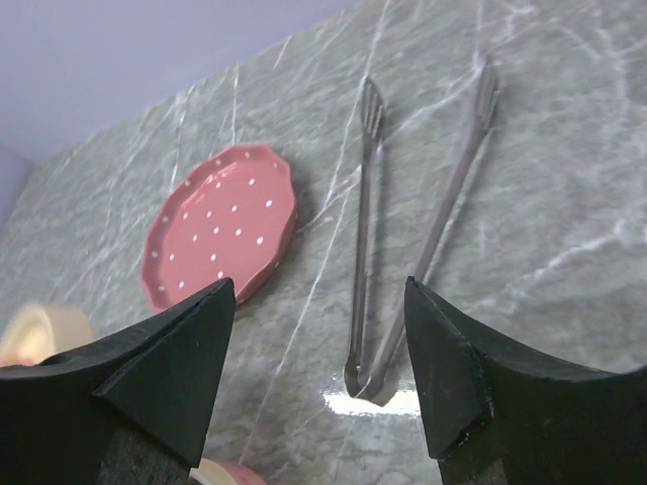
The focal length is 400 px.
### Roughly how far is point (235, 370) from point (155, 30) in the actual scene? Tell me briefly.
Just about 49.0 cm.

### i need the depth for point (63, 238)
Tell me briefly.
The depth is 59.7 cm.

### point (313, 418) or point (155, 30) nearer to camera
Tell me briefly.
Pretty sure it's point (313, 418).

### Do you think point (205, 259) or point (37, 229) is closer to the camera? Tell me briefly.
Point (205, 259), I think.

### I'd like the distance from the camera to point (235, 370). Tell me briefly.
That's 33.0 cm.

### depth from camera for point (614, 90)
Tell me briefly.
It's about 28.1 cm away.

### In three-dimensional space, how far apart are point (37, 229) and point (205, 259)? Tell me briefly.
Close to 44.7 cm.

